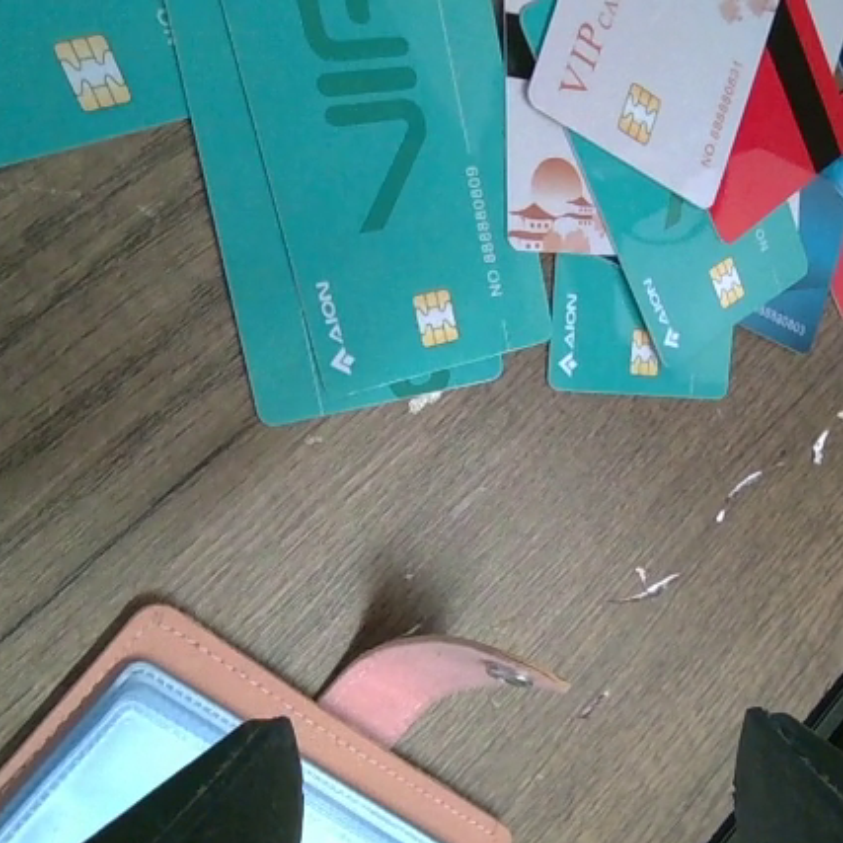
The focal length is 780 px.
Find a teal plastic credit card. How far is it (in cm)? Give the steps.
Pixel: (374, 99)
Endpoints: (275, 199), (502, 145)
Apparent size = sqrt((502 - 275)^2 + (199 - 145)^2) = 233 px
Physical size ≈ 4.9 cm
Distance = focal length * physical size / apparent size = 780 * 4.9 / 233 = 16.4 cm
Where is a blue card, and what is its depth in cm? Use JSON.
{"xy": [790, 320], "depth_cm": 20.9}
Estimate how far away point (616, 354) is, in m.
0.186
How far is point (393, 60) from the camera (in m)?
0.151
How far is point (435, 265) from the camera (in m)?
0.162
